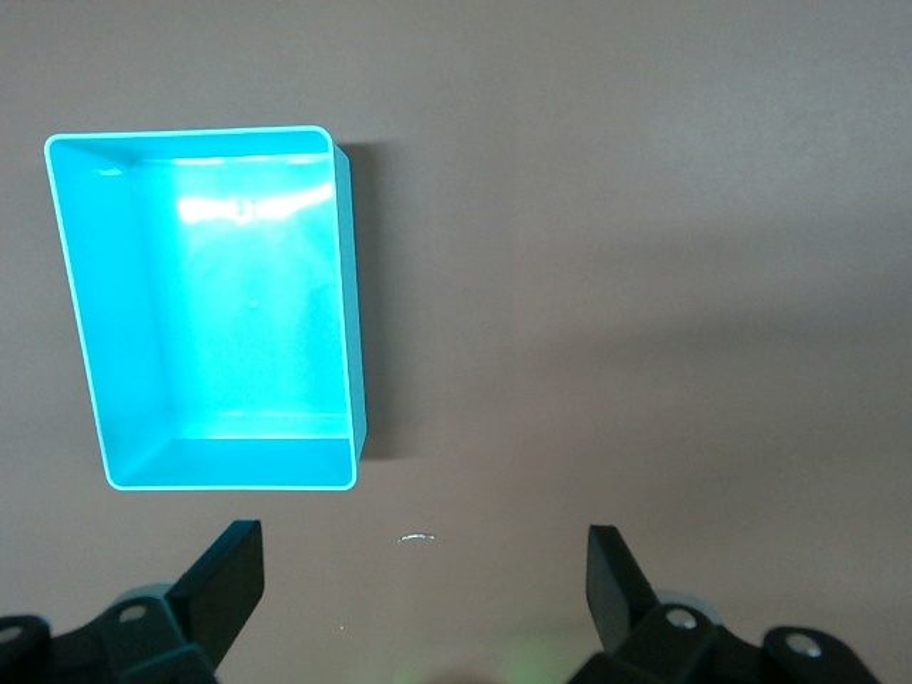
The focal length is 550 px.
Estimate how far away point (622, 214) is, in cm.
54.9
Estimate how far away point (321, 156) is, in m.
0.543
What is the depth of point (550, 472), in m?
0.618
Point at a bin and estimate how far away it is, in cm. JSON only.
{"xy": [215, 305], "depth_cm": 58.2}
